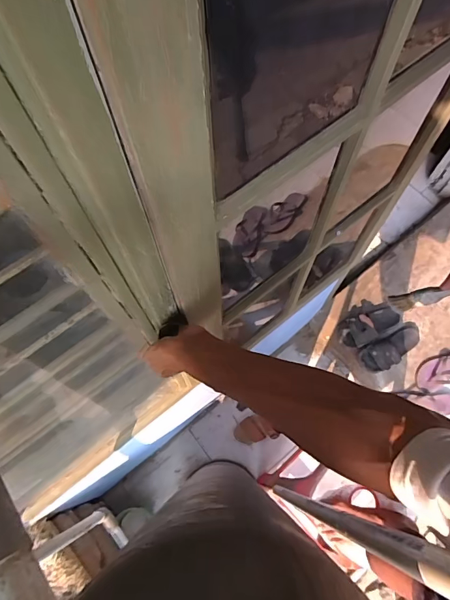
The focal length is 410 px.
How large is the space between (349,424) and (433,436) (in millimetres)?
67

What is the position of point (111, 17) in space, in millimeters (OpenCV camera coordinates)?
(-52, -129, 186)

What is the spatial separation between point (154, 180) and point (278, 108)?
224.7 centimetres

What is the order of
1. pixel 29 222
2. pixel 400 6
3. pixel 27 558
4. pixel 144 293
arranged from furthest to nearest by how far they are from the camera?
pixel 144 293 → pixel 400 6 → pixel 29 222 → pixel 27 558

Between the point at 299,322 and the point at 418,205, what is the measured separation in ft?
2.758

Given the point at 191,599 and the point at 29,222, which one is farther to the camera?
the point at 29,222

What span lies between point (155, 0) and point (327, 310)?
1565 mm

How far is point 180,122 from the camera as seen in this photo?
0.267 metres

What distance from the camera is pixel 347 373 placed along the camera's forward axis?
164.0 centimetres

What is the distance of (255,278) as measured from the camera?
1.846 metres

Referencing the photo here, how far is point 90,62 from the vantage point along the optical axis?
8.11 inches

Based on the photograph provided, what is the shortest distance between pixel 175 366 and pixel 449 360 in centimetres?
148.6

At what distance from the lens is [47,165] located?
0.822ft

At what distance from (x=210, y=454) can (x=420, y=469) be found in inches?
54.11

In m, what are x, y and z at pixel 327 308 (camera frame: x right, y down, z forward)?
(0.422, 0.036, 1.677)

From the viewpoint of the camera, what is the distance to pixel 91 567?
1123 millimetres

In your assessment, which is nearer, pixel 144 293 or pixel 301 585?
pixel 301 585

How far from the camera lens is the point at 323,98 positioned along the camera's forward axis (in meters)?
2.324

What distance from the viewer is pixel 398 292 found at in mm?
1652

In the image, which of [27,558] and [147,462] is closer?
[27,558]

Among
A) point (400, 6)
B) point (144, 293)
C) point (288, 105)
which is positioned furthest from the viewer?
point (288, 105)

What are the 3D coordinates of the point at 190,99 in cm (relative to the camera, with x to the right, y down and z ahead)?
(-2.2, -12.6, 25.6)

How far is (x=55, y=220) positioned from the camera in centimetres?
30.7
